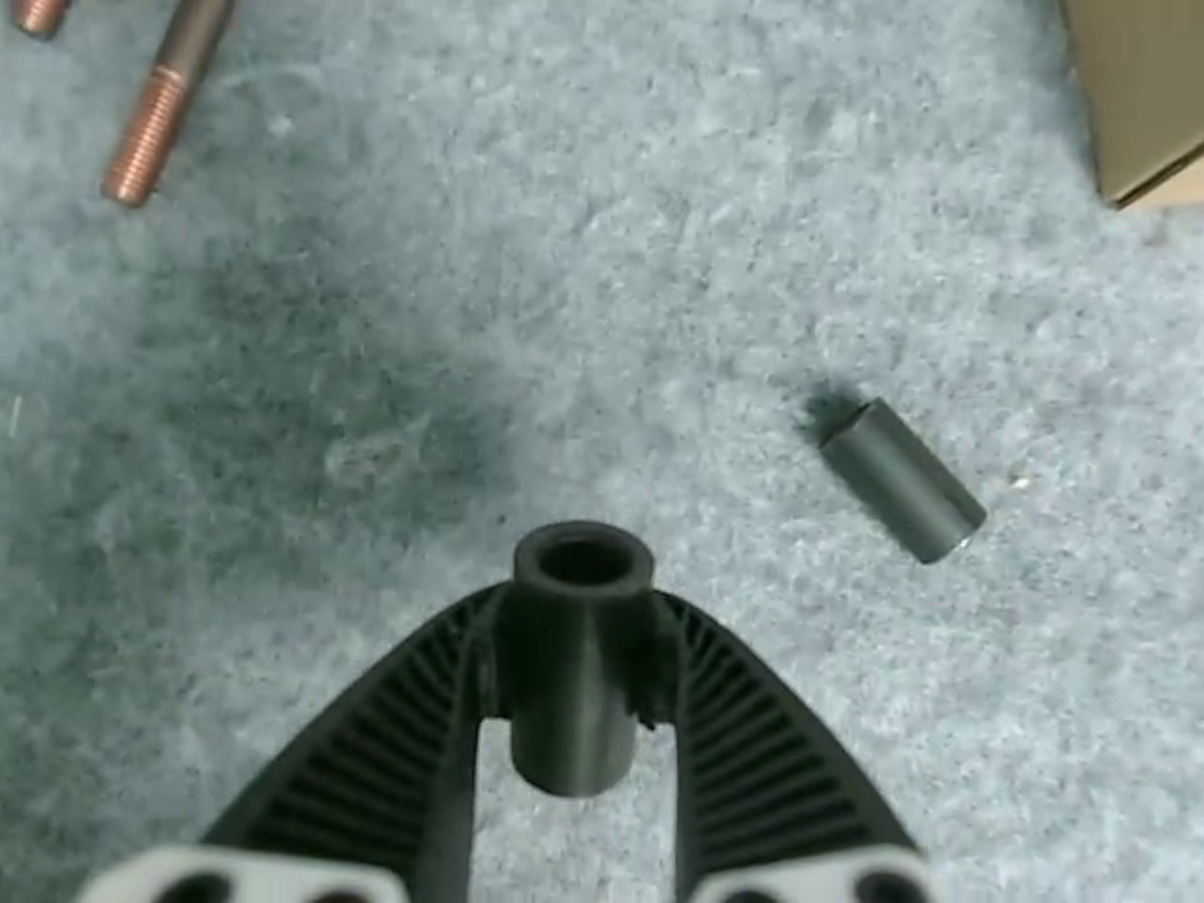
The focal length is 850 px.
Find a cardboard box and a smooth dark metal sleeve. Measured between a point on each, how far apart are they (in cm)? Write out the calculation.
Cardboard box: pixel (1139, 47), depth ≈ 18.6 cm
Smooth dark metal sleeve: pixel (875, 452), depth ≈ 17.6 cm
Offset across the image ≈ 10.8 cm
Depth offset = 18.6 - 17.6 = 1.0 cm
Distance = sqrt(offset across the image^2 + depth offset^2) = sqrt(10.8^2 + 1.0^2) = 10.8 cm
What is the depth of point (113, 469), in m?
0.180
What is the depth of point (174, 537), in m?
0.178
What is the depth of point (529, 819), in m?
0.176
